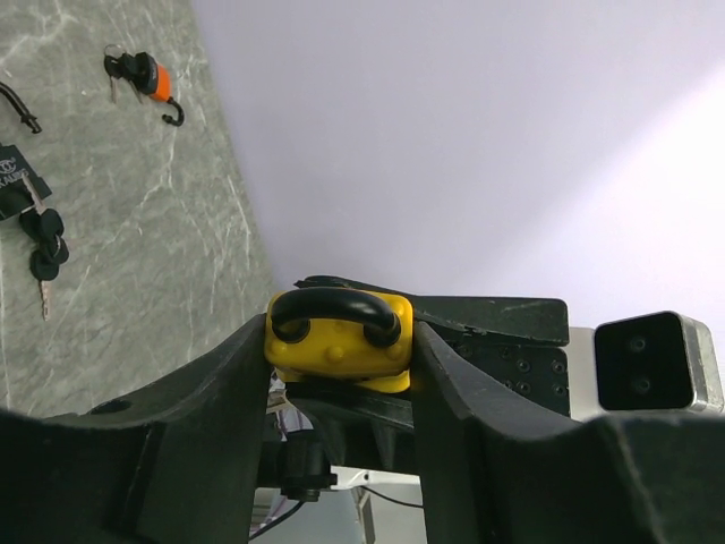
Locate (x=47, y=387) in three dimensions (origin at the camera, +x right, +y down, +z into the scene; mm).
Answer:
(-277, 99, 386)

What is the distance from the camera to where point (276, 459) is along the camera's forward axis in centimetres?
58.8

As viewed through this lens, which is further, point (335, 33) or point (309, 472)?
point (335, 33)

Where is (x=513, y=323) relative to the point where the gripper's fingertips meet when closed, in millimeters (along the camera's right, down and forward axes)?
(72, 3, 42)

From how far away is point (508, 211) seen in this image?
706 millimetres

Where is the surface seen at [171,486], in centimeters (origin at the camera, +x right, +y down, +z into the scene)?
(-2.9, 3.2, 6.6)

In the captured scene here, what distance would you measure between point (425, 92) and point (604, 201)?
31.8 centimetres

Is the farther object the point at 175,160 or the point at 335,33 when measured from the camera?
the point at 335,33

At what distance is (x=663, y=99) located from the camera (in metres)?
0.603

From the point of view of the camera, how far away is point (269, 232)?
2.692 ft

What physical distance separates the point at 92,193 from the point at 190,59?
30.1cm

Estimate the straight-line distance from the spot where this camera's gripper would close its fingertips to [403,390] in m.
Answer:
0.029

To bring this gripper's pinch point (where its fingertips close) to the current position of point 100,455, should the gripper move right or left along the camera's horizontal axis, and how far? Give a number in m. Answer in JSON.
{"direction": "left", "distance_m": 0.023}

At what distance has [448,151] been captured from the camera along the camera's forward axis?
0.694m

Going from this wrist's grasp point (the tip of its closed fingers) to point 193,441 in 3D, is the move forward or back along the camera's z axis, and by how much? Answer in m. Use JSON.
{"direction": "back", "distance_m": 0.075}

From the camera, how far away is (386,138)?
0.710 meters

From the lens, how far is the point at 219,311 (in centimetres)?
63.5

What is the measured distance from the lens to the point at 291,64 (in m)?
0.703

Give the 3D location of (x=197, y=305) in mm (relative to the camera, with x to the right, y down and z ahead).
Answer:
(-219, 41, 593)

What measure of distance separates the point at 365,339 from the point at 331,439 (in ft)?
0.242

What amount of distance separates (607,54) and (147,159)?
0.621m

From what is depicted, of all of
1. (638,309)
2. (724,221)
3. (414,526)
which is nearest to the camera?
(724,221)

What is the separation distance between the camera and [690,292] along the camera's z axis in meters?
0.687

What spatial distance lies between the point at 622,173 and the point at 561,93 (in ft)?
0.492

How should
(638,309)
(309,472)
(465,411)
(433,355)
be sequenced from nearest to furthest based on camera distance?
(465,411)
(433,355)
(309,472)
(638,309)

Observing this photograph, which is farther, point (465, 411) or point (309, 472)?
point (309, 472)

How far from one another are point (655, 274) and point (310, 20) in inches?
26.14
